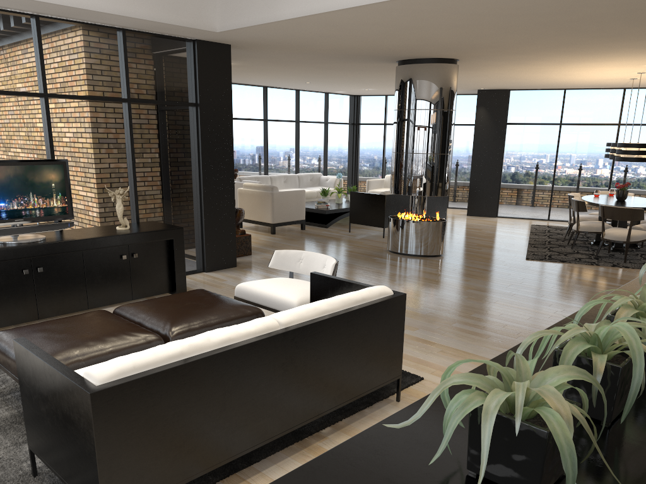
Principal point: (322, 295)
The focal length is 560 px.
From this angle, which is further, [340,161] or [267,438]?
[340,161]

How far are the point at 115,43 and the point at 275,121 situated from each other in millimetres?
6962

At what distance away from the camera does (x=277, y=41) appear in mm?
6431

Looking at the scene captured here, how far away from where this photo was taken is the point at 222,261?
7.23 m

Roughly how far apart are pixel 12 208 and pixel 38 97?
1.20 metres

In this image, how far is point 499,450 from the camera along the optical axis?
3.31 feet

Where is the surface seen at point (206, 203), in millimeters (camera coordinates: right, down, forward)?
(-1437, -1138, 6877)

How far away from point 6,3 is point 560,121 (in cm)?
1039

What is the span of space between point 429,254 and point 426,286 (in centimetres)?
171

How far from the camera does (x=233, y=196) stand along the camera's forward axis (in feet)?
23.5

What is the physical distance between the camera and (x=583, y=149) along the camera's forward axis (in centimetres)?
1168

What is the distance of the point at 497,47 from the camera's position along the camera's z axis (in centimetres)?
656

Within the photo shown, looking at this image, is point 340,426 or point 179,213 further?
point 179,213

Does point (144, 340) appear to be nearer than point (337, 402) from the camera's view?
No

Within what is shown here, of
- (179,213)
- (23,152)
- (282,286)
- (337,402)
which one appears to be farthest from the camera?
(179,213)

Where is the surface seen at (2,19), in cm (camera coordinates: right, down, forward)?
(-289, -249, 502)

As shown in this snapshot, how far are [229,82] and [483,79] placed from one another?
5.39m

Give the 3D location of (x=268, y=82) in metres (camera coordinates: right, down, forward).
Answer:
(-1.12, -4.35, 11.39)

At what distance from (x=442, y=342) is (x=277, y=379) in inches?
92.6

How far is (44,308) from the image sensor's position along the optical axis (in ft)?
16.8

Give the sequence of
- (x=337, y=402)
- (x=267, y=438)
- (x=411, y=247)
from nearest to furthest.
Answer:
(x=267, y=438)
(x=337, y=402)
(x=411, y=247)

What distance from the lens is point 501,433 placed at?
1.00m

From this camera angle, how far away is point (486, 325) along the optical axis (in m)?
5.26
